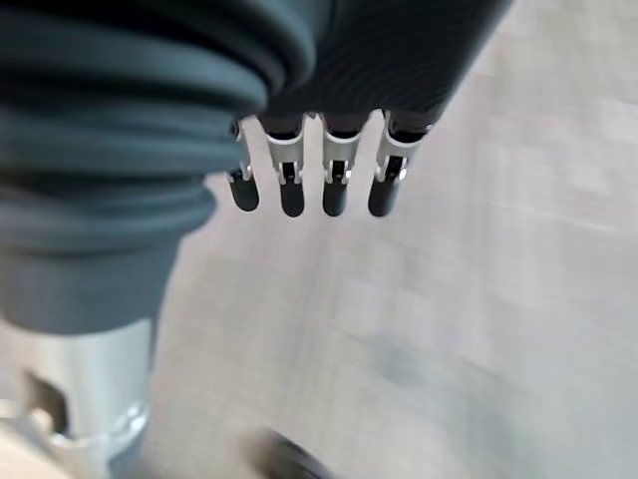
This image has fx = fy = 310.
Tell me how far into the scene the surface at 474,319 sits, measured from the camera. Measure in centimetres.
About 49.2 centimetres.
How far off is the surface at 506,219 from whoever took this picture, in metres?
About 0.564 metres.
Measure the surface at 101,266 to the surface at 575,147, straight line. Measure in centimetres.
About 83.9 centimetres.
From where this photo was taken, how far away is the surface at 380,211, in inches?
About 7.1 inches.
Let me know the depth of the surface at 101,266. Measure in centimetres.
About 6.1 centimetres.
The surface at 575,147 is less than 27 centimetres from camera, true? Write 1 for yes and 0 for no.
0
